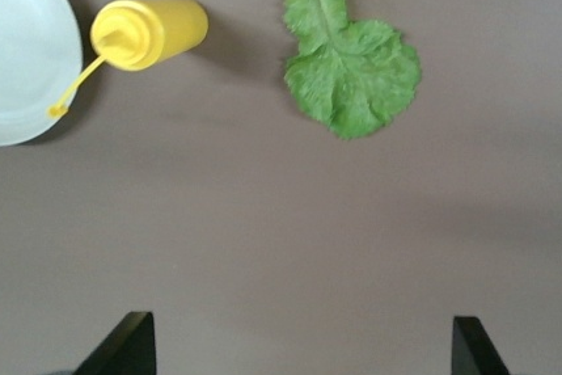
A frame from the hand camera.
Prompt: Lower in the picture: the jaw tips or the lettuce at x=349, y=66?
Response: The jaw tips.

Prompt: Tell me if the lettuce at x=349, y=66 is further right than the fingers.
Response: Yep.

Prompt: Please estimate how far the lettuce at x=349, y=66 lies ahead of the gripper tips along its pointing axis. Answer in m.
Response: Roughly 0.322 metres.

